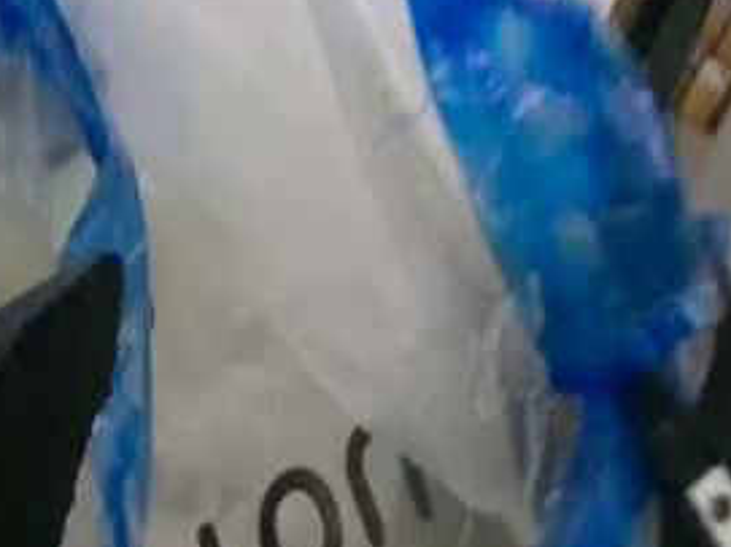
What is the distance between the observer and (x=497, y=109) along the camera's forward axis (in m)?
0.221

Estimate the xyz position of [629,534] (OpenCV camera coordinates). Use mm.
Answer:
(71, 52, 232)

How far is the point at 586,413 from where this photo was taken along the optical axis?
248 millimetres

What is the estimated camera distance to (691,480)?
0.228 metres

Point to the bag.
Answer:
[319, 313]

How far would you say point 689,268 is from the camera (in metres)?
0.230

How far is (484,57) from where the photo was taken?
0.218m

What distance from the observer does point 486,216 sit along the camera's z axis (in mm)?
231

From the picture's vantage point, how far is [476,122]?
222 mm

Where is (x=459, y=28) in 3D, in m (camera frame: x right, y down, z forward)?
(0.023, -0.045, 0.215)

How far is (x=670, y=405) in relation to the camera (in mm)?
237
